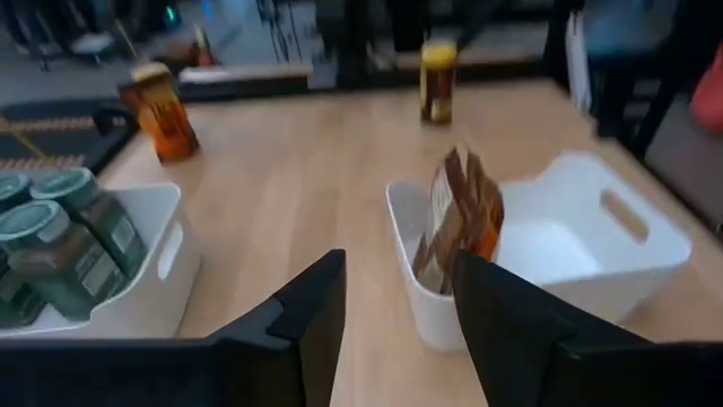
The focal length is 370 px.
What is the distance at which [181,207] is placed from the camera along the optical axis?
332mm

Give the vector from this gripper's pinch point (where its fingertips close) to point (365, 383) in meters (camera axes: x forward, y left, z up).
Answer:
(0.162, 0.009, -0.112)

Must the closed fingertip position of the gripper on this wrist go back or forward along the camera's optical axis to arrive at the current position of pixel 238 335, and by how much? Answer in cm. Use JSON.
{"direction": "back", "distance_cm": 5.1}

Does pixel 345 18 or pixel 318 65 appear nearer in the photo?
pixel 345 18

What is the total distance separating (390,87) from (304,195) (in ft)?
1.05

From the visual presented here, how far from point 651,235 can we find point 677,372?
0.31 meters

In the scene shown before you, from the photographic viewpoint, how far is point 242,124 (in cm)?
60.3

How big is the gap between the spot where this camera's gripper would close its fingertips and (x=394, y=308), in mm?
222

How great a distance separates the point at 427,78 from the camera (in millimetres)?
509

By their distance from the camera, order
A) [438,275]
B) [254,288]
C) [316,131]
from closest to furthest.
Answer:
[438,275] < [254,288] < [316,131]

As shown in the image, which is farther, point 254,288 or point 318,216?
point 318,216

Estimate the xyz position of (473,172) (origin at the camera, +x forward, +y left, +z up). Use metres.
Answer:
(0.250, -0.075, 0.024)

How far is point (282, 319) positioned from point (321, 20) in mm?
637

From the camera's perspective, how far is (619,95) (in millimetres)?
663

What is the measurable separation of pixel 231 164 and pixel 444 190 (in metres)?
0.35

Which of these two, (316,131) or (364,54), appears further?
(364,54)

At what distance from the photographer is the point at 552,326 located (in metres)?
0.06

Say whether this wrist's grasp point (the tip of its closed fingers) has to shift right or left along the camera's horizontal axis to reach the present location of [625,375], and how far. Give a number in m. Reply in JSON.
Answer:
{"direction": "right", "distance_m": 0.022}

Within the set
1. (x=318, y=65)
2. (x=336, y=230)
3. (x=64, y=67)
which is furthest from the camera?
(x=64, y=67)

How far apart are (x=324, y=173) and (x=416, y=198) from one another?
0.17 m

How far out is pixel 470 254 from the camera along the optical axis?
9.9 centimetres

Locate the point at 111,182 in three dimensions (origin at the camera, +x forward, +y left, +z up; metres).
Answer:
(0.503, 0.351, 0.034)

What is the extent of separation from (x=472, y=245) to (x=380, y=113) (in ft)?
1.29

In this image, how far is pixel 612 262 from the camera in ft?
1.09

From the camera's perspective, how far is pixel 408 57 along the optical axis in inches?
29.70

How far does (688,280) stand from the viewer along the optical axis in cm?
31.9

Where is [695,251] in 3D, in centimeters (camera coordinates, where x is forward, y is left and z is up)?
(34.3, -31.4, -4.2)
